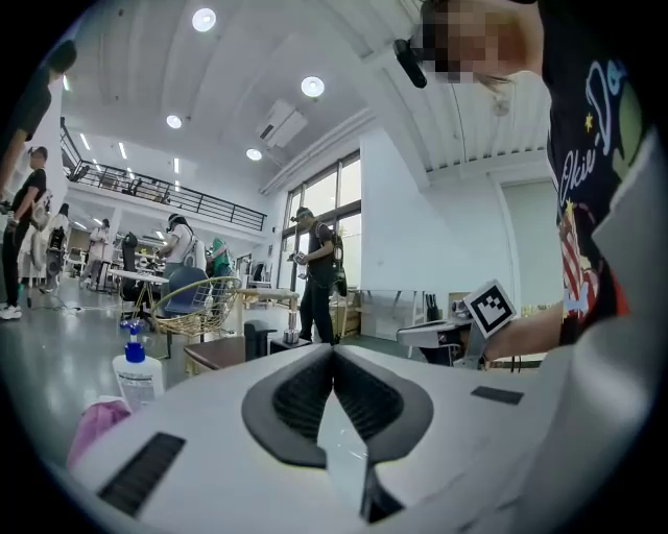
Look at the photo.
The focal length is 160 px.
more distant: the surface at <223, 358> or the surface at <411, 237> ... The surface at <411, 237>
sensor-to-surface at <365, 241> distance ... 2.83 meters
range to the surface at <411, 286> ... 2.17 meters
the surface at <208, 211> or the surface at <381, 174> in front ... The surface at <381, 174>
